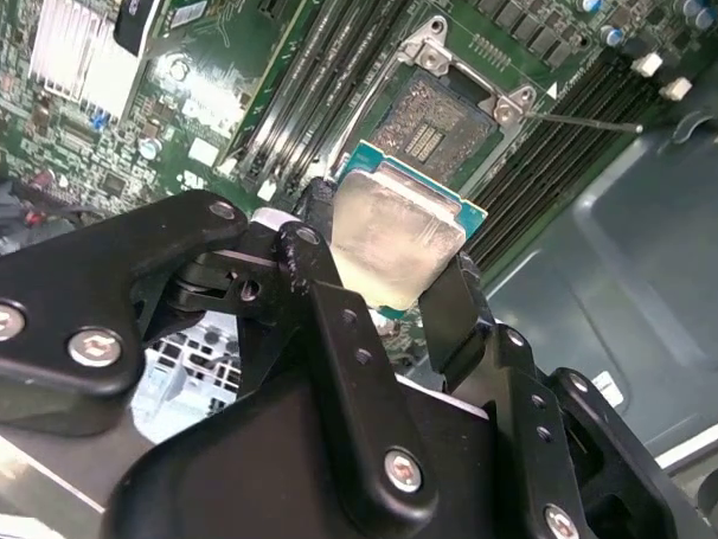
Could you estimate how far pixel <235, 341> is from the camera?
~0.348 m
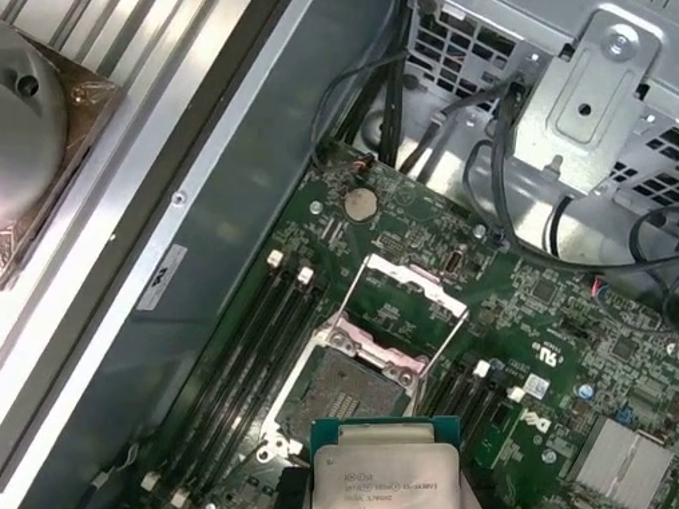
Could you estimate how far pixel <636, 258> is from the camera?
~0.303 m
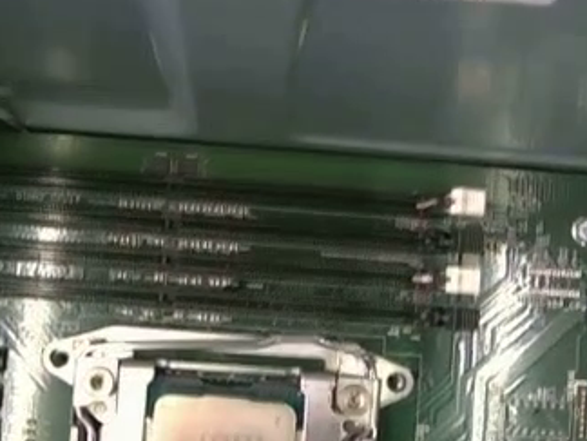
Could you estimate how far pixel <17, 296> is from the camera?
~0.194 m
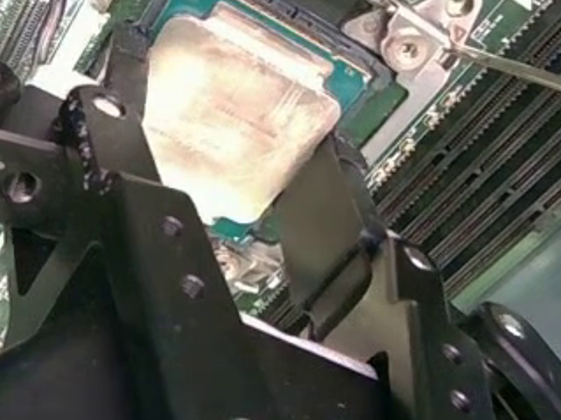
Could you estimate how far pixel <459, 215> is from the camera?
~0.178 m
